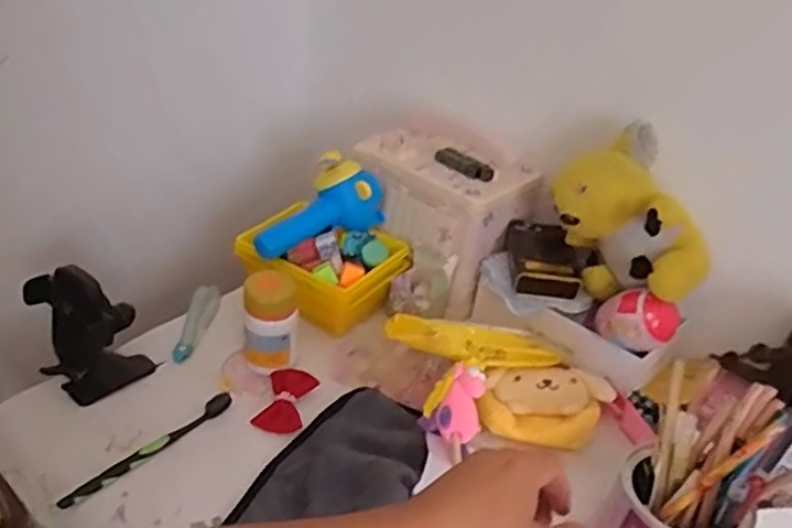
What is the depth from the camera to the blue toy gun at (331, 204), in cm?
70.7
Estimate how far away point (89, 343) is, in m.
0.598
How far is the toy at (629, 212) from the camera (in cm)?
60.5
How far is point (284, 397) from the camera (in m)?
0.631
